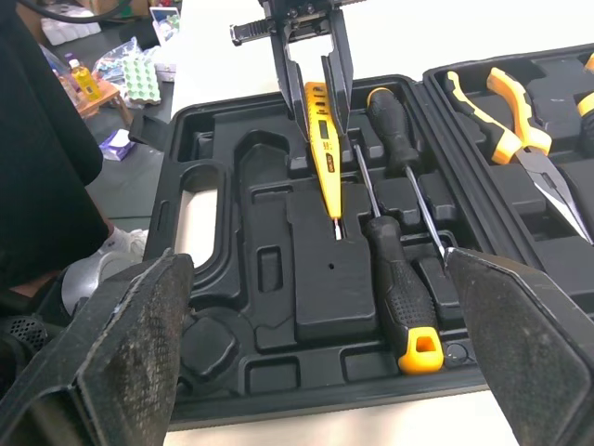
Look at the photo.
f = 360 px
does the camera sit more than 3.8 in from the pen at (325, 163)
Yes
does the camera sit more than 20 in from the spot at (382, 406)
No
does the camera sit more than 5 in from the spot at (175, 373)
No
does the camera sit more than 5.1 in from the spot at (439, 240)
Yes
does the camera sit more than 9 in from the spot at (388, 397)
No
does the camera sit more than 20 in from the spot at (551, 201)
No
